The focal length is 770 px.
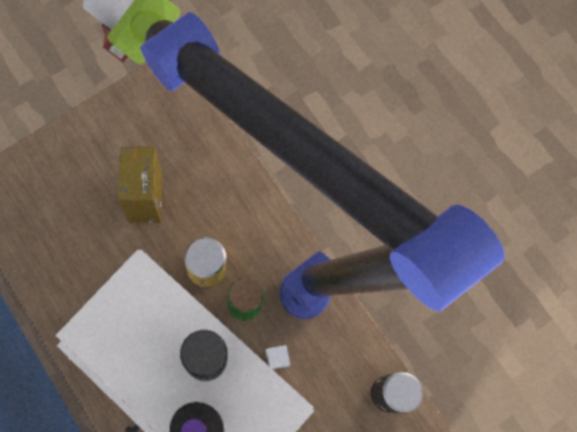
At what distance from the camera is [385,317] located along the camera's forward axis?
7.168 ft

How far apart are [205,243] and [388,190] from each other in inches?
25.30

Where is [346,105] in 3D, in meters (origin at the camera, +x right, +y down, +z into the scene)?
(0.168, -0.329, 2.335)

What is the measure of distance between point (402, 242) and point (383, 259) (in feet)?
0.349

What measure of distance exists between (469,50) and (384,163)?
44.4 centimetres

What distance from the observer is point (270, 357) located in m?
1.399

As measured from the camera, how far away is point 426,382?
2150mm

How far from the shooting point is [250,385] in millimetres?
1262

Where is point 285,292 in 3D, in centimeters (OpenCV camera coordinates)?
(-0.7, 14.2, 143.3)

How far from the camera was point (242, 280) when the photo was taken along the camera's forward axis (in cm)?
132.5

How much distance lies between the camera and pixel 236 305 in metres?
1.314

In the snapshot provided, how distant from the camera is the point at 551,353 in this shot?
219.9 centimetres

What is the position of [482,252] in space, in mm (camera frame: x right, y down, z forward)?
(173, 34, 726)

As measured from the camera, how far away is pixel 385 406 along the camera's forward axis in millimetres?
1343

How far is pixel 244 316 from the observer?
137.7 cm

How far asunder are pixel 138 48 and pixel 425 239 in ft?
1.868
